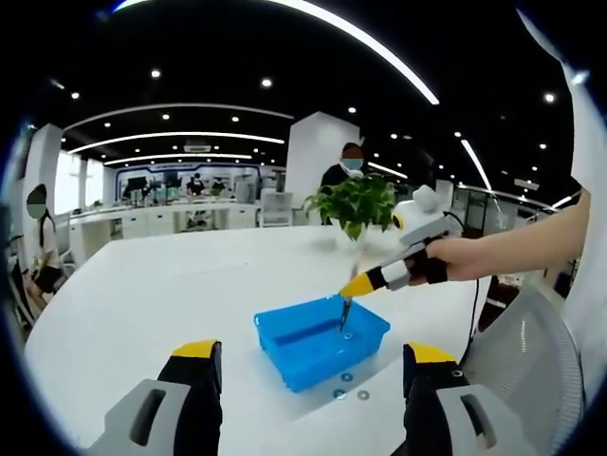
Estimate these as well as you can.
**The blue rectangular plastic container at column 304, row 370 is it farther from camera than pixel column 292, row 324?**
nope

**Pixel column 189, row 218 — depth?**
about 11.9 feet

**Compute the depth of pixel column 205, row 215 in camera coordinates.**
about 12.7 feet

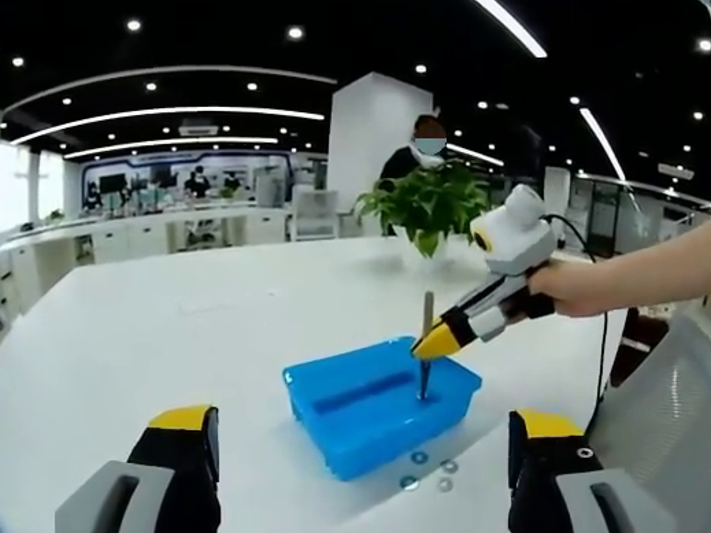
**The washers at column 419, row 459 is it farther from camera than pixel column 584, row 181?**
nope

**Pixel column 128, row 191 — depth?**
about 12.8 feet

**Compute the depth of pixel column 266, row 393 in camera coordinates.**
about 1.0 feet

